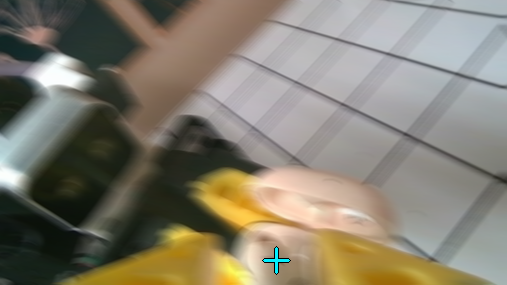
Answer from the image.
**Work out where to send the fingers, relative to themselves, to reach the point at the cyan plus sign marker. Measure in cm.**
0.4 cm right / 2.4 cm down / 1.8 cm forward.

